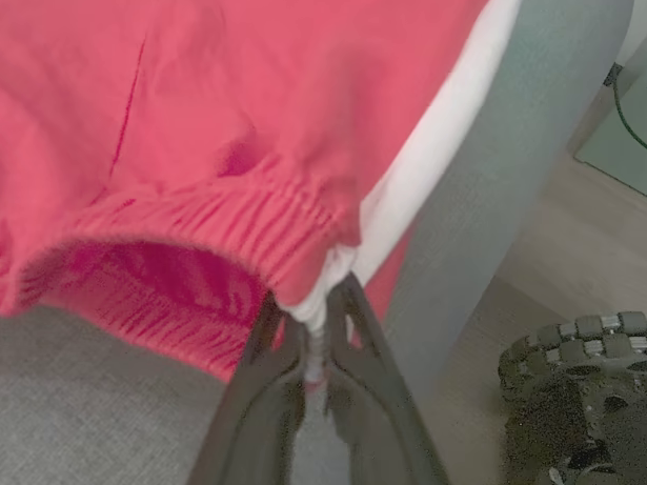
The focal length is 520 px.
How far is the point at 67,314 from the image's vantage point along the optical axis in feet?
0.572

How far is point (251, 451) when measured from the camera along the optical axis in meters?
0.066

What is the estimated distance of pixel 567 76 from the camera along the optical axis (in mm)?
356

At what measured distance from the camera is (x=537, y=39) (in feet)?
1.183

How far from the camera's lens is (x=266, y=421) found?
7.1 cm

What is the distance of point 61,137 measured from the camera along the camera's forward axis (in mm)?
183

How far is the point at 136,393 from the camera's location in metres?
0.171

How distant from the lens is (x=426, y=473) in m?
0.063

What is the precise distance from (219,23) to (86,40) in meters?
0.059

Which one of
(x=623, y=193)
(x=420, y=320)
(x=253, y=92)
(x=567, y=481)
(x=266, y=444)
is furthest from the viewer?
(x=623, y=193)

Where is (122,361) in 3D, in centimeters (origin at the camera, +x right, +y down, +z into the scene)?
(-6.9, 4.1, 17.3)

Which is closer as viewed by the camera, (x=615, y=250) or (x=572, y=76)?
(x=572, y=76)

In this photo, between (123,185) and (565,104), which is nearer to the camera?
(123,185)

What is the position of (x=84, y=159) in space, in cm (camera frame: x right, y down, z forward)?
(-8.6, -3.0, 18.3)

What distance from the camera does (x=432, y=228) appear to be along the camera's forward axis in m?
0.250

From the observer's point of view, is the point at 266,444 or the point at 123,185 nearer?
the point at 266,444

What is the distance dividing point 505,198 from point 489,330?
0.364 meters

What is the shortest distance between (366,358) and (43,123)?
0.527ft

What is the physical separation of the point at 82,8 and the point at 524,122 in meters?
0.252

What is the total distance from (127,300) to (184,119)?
0.268ft

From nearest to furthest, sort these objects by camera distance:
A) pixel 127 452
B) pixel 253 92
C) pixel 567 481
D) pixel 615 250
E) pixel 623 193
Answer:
pixel 127 452, pixel 253 92, pixel 567 481, pixel 615 250, pixel 623 193

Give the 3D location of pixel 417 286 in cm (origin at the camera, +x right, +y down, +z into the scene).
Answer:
(4.2, 2.0, 23.3)

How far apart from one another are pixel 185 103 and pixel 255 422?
16.5 centimetres
